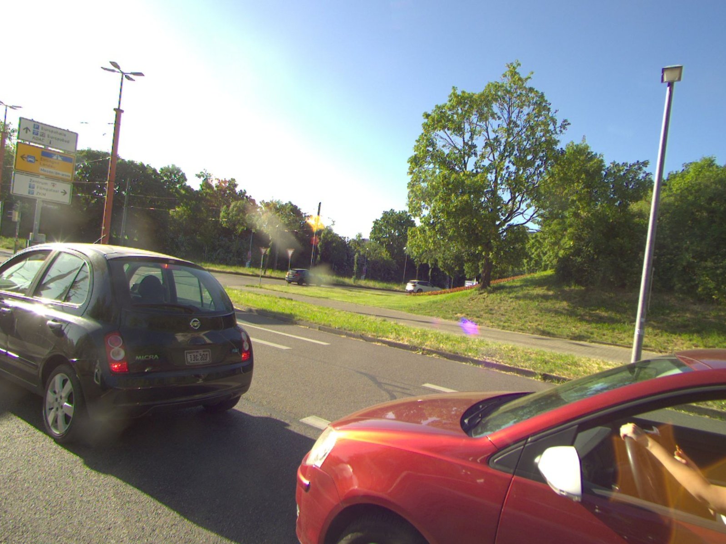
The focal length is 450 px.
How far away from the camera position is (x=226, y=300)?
4.47m

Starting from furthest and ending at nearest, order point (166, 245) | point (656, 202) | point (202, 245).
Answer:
point (202, 245) > point (166, 245) > point (656, 202)

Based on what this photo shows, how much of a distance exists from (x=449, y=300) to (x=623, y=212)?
932 cm

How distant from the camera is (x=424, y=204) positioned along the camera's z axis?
2579cm

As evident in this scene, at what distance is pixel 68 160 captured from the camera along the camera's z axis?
21177mm

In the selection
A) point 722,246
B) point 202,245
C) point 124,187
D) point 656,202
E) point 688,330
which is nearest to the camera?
point 656,202

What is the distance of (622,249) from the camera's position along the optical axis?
2005cm

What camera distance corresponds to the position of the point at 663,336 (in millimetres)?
15204

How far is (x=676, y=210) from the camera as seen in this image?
1865 cm

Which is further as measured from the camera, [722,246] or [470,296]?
[470,296]

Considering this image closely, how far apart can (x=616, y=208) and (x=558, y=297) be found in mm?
4372

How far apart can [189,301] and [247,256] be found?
74.7 meters

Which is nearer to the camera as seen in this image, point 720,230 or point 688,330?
point 688,330

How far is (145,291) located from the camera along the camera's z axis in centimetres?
471

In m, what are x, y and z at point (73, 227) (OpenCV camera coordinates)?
(-42.51, -6.21, 66.99)

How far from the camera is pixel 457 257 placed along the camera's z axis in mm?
41245

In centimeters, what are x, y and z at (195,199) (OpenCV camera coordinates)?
(-2756, -1151, 7470)

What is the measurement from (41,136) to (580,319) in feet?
79.7

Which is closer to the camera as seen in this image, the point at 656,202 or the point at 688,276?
the point at 656,202

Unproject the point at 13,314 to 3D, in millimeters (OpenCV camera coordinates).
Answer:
(-3071, 362, 4000)

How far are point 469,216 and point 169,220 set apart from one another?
2327 inches

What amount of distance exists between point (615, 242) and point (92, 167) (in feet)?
218

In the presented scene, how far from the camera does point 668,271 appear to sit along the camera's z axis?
18.3 m
